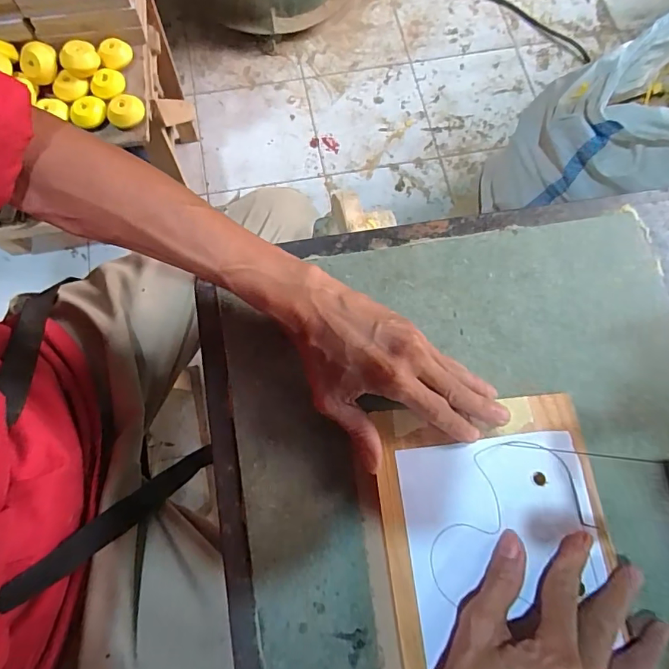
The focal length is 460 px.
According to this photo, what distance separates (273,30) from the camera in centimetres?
113.4

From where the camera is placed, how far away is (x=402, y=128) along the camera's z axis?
1.19m

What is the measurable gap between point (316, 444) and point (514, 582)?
0.15 metres

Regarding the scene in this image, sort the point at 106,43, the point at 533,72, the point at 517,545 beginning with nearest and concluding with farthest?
the point at 517,545 < the point at 106,43 < the point at 533,72

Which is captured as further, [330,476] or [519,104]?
[519,104]

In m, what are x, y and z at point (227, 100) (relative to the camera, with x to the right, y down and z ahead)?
(-0.293, -0.634, 1.152)

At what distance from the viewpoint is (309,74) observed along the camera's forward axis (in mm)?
1185

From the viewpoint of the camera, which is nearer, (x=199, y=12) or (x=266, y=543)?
(x=266, y=543)

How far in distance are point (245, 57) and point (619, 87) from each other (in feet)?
2.98

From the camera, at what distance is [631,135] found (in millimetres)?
734

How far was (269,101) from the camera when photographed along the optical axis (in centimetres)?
116.5

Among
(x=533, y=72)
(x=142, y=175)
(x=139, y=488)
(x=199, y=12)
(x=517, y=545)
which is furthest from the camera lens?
(x=533, y=72)

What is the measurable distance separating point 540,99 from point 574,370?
2.370ft

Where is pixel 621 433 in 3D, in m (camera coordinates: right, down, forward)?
(0.214, 0.070, 0.393)

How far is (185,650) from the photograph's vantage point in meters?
0.39

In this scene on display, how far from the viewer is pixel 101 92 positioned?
0.56m

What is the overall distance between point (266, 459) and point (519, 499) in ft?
0.58

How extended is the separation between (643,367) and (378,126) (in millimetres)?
974

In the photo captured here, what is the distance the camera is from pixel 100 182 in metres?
0.28

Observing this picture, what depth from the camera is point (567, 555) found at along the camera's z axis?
344mm

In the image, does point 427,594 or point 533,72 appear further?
point 533,72

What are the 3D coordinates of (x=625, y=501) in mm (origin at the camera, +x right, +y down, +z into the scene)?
(211, 118, 391)

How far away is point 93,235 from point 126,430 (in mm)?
211
